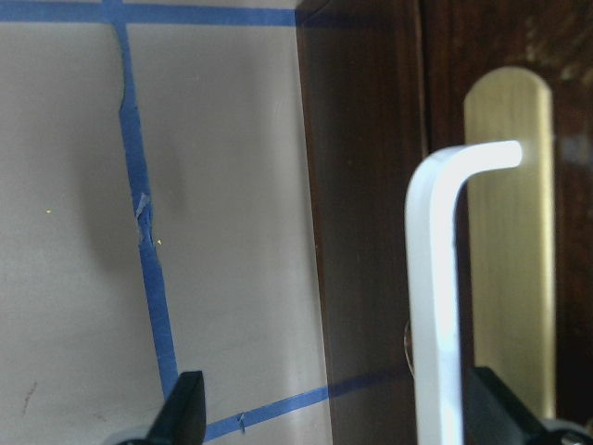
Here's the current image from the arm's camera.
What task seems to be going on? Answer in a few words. Probably opening or closing a door
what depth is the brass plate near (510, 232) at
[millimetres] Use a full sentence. From the lens, the brass plate near (510, 232) is about 130 mm away.
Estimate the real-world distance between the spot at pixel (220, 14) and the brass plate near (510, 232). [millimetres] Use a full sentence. Between the spot at pixel (220, 14) and the brass plate near (510, 232), the distance is 198 mm.
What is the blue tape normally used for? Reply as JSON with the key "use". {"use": "marking or masking off surfaces"}
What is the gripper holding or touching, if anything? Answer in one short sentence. The fingers are spread with the white, hook-ended bar between them, and it isn't clear whether they are touching it.
